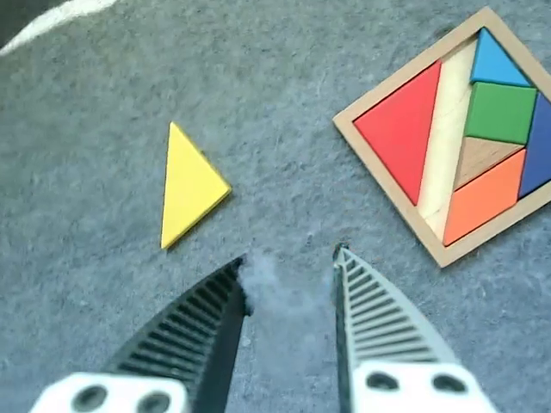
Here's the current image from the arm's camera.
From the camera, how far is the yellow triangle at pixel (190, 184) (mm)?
275 millimeters

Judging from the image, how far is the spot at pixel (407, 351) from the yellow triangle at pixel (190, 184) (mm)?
215 millimeters

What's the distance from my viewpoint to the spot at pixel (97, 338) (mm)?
298 millimeters

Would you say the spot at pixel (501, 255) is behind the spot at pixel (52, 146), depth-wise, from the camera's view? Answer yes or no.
no

